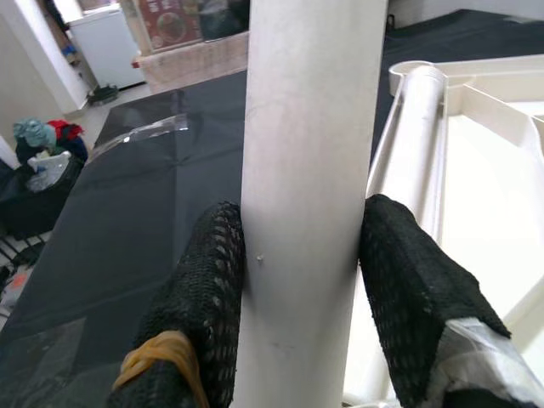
In this photo, does the leg at [310, 127] lie less than 13 centimeters from the point the shot was taken from? Answer: yes
Tell me if point [377, 322] is beyond 5.8 centimeters from the camera. Answer: yes
Camera-to-point [378, 287] range? Reply in plain English. Answer: Measured from the camera, point [378, 287] is 7.7 centimeters away.
